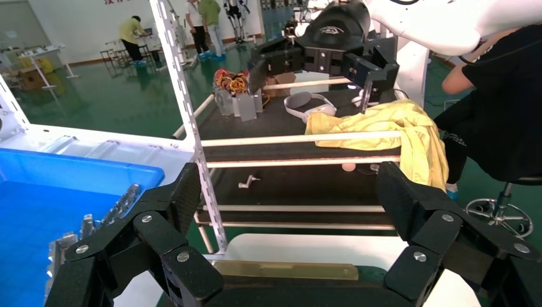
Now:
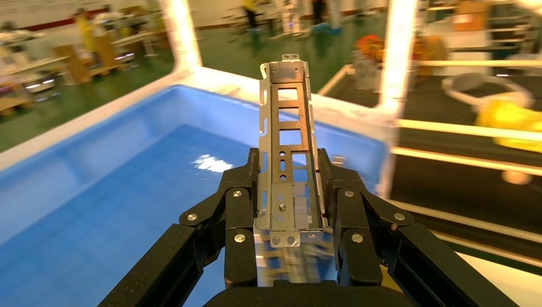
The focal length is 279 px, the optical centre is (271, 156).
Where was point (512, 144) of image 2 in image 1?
[323, 144]
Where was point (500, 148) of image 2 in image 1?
[319, 148]
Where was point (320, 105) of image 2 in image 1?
[145, 143]
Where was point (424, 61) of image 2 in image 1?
[271, 86]
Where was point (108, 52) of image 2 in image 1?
out of view
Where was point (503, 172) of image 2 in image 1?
[341, 164]
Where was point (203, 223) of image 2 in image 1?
on the gripper
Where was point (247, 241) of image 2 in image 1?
on the gripper
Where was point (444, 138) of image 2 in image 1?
[281, 147]
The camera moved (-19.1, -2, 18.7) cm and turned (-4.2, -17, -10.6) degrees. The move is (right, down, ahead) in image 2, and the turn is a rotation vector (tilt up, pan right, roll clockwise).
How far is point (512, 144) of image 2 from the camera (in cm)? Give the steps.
Same point in image 1: (323, 144)
Lens distortion: small
Without the rotation = (323, 144) rotated by (4.2, 17, 10.6) degrees = (420, 140)
Parallax in x = 420 - 512 = -92 px
Pixels from centre = 420 - 271 = 149 px
Depth = (focal length * move right - pixels from centre * move ahead) / parallax = (279 * (-19.1) - 149 * 18.7) / (-92) = (-5328.9 - 2786.3) / (-92) = -8115.2 / (-92) = 88.2 cm
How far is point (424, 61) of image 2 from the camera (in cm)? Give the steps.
Same point in image 1: (271, 86)
Lens distortion: small
Without the rotation = (271, 86) rotated by (4.2, 17, 10.6) degrees = (373, 69)
Parallax in x = 373 - 424 = -51 px
Pixels from centre = 373 - 271 = 102 px
Depth = (focal length * move right - pixels from centre * move ahead) / parallax = (279 * (-19.1) - 102 * 18.7) / (-51) = (-5328.9 - 1907.4) / (-51) = -7236.3 / (-51) = 141.9 cm
